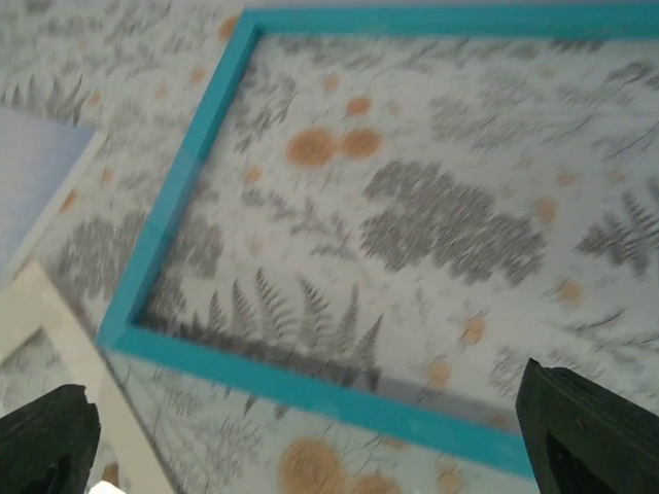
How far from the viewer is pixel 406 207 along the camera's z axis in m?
0.324

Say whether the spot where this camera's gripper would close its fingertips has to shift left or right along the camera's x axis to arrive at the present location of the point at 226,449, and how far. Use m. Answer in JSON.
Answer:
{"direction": "left", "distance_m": 0.061}

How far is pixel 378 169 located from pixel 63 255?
0.277 meters

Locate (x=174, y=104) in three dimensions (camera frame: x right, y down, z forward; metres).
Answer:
(-0.149, -0.137, 0.415)

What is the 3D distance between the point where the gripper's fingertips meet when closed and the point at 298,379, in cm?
18.1

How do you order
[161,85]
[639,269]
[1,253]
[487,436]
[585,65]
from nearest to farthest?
[487,436], [639,269], [585,65], [1,253], [161,85]

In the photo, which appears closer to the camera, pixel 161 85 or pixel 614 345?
pixel 614 345

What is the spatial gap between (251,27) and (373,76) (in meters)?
0.129

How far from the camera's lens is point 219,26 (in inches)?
17.67

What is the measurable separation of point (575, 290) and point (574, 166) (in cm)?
9.1

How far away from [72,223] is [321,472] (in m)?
0.298

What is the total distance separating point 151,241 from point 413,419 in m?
0.224

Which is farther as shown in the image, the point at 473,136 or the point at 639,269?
the point at 473,136

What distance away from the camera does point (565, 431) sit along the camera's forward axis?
8.2 cm

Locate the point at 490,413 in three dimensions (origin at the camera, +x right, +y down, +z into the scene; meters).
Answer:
(0.092, 0.096, 0.260)

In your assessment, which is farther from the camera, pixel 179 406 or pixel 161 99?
pixel 161 99

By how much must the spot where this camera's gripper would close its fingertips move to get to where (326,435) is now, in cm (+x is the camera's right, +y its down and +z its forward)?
(0.3, 8.1, 17.5)

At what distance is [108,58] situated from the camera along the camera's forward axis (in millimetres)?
465

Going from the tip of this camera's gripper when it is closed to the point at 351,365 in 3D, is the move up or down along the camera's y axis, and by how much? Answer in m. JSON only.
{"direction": "down", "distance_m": 0.042}

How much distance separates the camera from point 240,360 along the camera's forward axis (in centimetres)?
28.0

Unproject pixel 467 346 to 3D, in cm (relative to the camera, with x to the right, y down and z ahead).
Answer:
(8.5, 6.1, 27.8)

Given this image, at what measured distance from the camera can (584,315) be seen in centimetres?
27.3

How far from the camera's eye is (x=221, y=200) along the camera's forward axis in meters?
0.358

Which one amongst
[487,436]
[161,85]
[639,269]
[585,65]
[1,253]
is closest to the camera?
[487,436]

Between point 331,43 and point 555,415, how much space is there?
391mm

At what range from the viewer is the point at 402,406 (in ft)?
0.842

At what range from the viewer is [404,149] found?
0.345 meters
